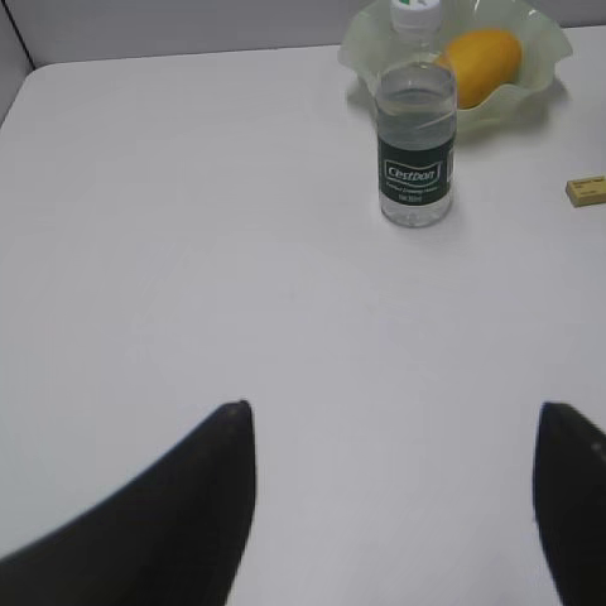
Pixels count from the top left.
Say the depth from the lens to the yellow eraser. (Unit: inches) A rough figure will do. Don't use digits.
twenty inches
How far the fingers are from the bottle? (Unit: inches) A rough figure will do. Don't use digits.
thirteen inches
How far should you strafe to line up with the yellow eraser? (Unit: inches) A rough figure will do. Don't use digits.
six inches to the right
